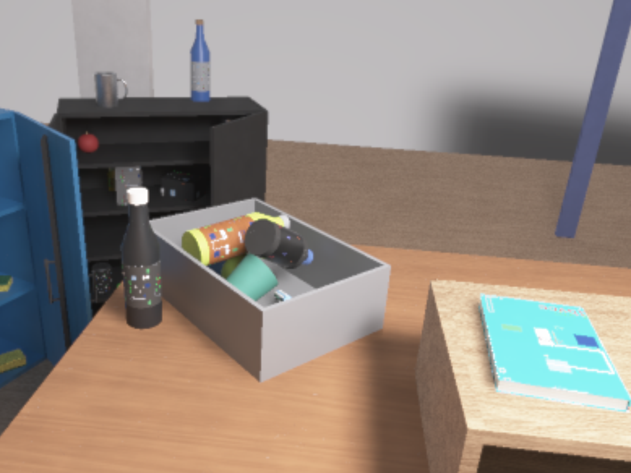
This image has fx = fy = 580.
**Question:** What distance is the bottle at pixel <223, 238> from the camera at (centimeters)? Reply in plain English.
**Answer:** The camera is 97.8 centimeters from the bottle at pixel <223, 238>.

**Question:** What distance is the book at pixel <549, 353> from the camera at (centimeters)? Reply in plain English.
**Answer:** The camera is 65.0 centimeters from the book at pixel <549, 353>.

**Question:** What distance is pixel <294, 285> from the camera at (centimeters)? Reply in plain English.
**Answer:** The camera is 111.7 centimeters from pixel <294, 285>.

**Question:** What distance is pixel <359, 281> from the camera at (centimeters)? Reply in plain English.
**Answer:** The camera is 91.6 centimeters from pixel <359, 281>.

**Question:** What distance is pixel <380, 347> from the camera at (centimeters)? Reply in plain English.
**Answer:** The camera is 95.1 centimeters from pixel <380, 347>.

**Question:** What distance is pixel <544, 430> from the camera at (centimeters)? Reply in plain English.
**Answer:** The camera is 55.8 centimeters from pixel <544, 430>.

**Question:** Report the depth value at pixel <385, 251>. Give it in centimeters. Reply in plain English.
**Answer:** I'd say 130.0 centimeters.

